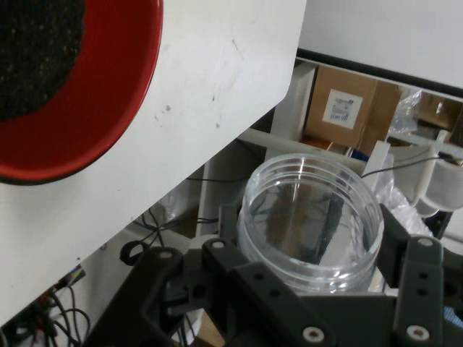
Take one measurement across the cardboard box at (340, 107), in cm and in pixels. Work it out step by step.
Physical size: about 23.7 cm
Edge pixels: (312, 100), (390, 122)
Size in the image = sqrt((390 - 312)^2 + (122 - 100)^2) = 81 px
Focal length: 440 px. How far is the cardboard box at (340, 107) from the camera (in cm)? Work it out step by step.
Distance from the camera = focal length * physical size / size in the image = 440 * 23.7 / 81 = 128.7 cm
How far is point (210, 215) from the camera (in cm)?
155.7
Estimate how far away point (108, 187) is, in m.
0.384
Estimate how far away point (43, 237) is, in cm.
33.2
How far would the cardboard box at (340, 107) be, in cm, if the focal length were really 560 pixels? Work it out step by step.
Distance from the camera = focal length * physical size / size in the image = 560 * 23.7 / 81 = 163.9 cm
